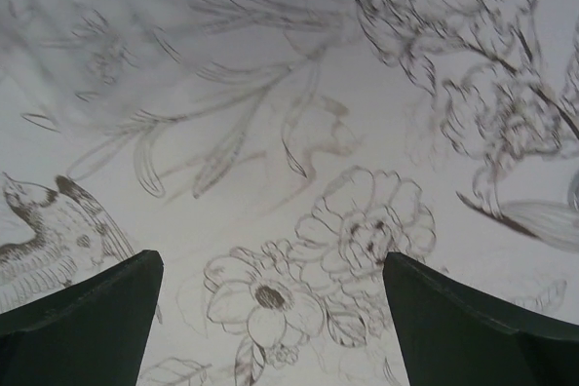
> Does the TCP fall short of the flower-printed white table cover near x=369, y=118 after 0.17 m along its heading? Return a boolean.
False
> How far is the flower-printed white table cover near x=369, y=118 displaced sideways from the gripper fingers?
0.067 m to the right.
